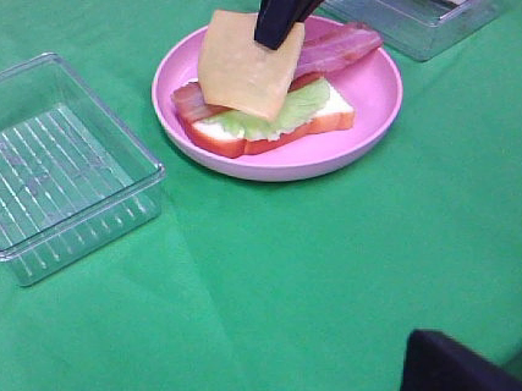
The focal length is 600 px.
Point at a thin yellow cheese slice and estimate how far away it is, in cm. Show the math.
Location: (246, 76)
Opposite edges: (200, 48), (292, 73)
Apparent span = √((292 − 200)² + (73 − 48)²) = 95 px
Actual span ≈ 7.9 cm
Distance = focal length × actual span ÷ apparent span = 600 × 7.9 ÷ 95 = 49.9 cm
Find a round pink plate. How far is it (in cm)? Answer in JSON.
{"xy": [372, 84], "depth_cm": 53.3}
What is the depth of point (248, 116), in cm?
50.1
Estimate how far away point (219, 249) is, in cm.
44.6
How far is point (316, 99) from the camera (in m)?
0.508
